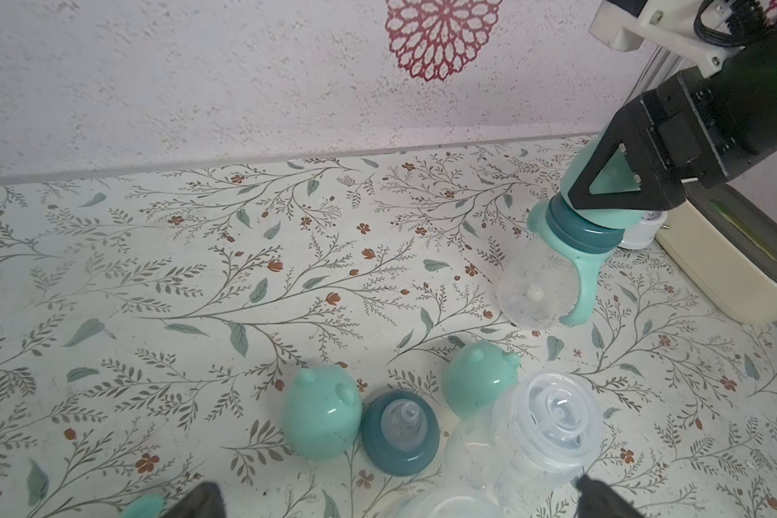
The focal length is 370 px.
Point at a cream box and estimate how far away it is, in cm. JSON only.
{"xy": [740, 265], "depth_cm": 45.7}
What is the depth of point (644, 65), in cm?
67.9
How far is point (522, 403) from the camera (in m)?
0.206
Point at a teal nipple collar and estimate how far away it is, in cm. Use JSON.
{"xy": [400, 430], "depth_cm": 29.3}
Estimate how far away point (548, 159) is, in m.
0.619
